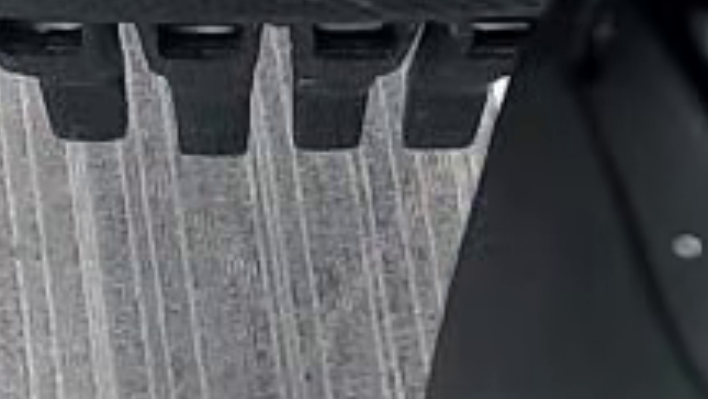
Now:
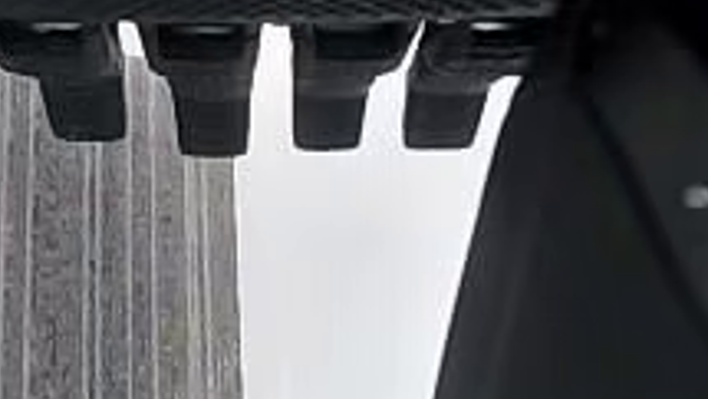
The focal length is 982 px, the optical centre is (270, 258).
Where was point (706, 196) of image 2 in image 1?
on the gripper
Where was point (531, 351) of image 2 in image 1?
on the gripper
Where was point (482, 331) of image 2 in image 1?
on the gripper
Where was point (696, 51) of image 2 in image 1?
on the gripper
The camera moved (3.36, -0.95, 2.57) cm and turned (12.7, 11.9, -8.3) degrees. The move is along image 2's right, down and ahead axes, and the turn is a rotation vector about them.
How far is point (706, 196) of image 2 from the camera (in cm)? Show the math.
In image 1: it moves with the camera, so can't triangulate
Depth by eye ≈ 5.2 cm
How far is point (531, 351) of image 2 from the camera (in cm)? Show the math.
In image 1: it moves with the camera, so can't triangulate
Depth by eye ≈ 6.2 cm
